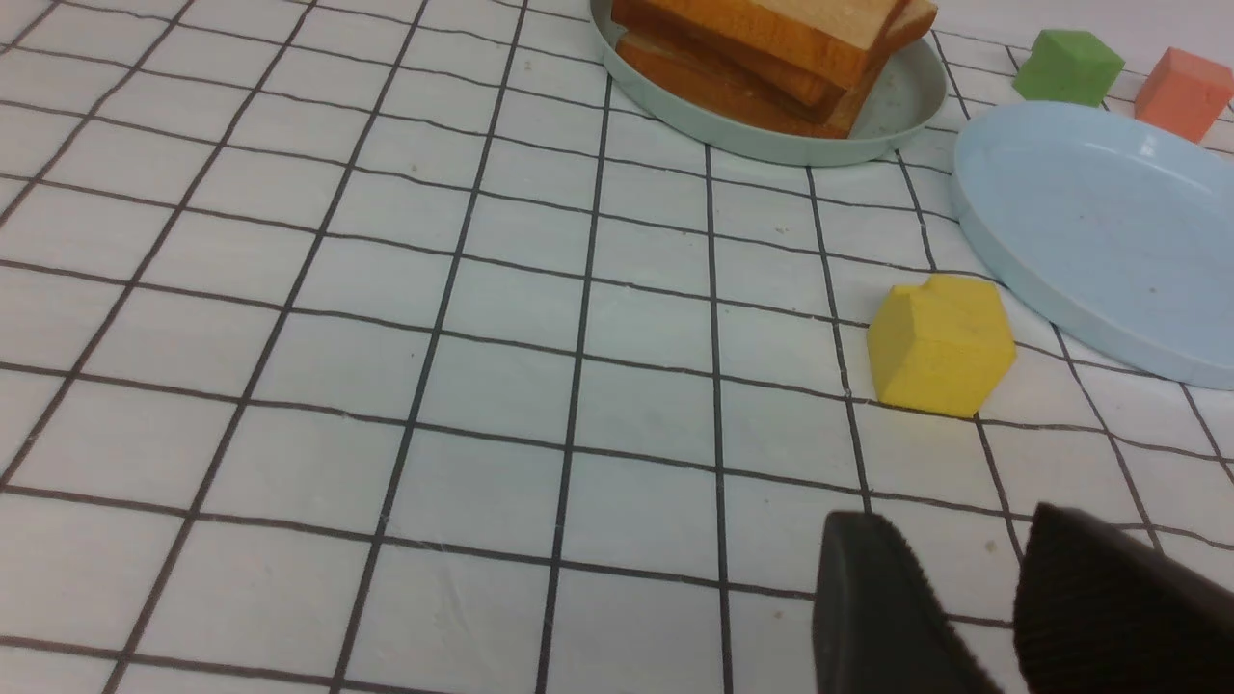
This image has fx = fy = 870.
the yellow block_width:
5.6 cm
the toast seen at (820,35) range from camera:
39.5 cm
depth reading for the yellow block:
29.9 cm
